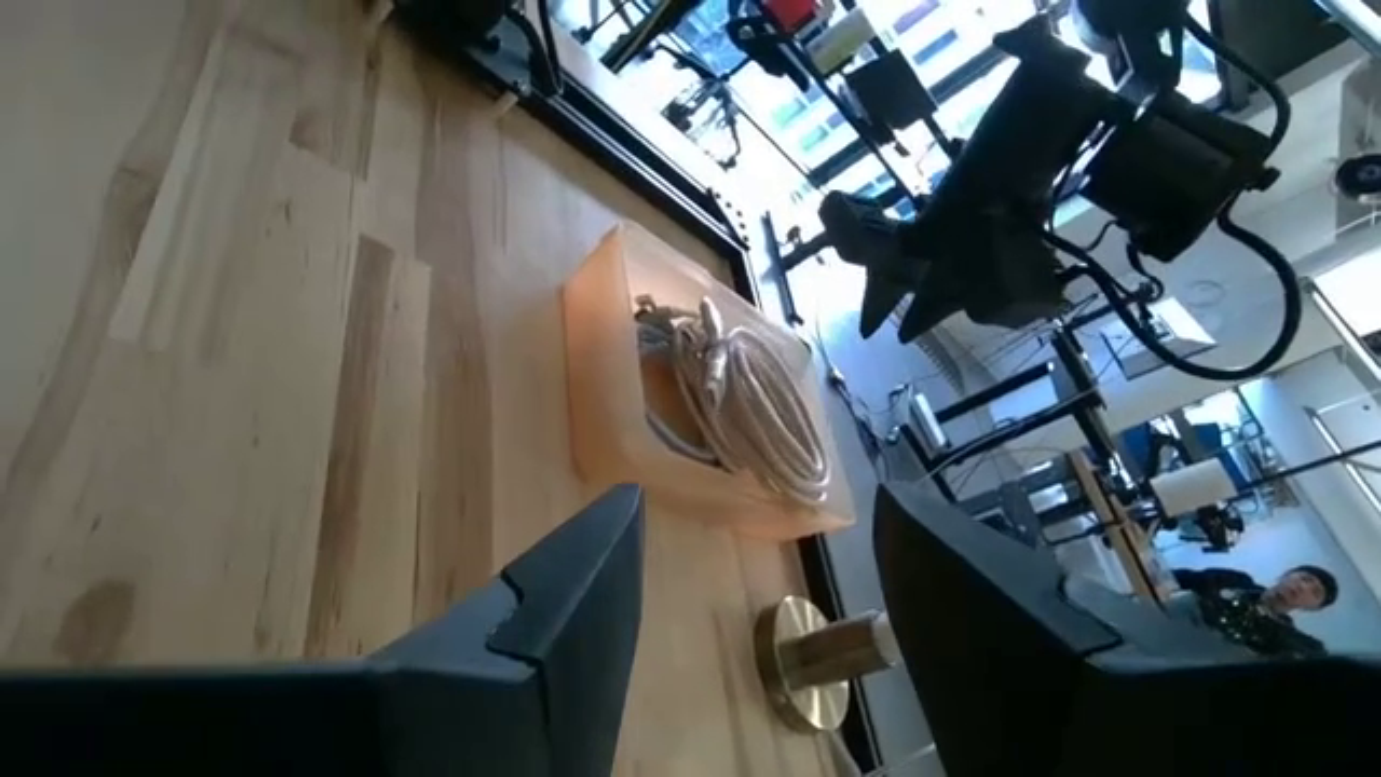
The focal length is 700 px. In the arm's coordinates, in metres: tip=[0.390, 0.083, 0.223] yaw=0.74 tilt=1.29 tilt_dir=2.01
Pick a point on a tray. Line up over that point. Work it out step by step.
Tray: at (702, 421)
Going straight down, the gripper lands: below the image
Error right in the image ≈ 0.185 m
Error up in the image ≈ 0.272 m
Image right, in the arm's axes = (cos(yaw), sin(yaw)) = (cos(0.74), sin(0.74)) = (0.738, 0.674)
Image up, in the arm's axes = (-sin(yaw), cos(yaw)) = (-0.674, 0.738)
Move = error right · image right + error up · image up = 0.185 · (0.738, 0.674) + 0.272 · (-0.674, 0.738) = (-0.047, 0.325) m
Goal = tip + move = (0.390, 0.083) + (-0.047, 0.325) = (0.343, 0.408) m
Distance to move = √((-0.047)² + 0.325²) = 0.328 m
Lined up already (within 0.02 m)? 0.328 ≥ 0.02, so no
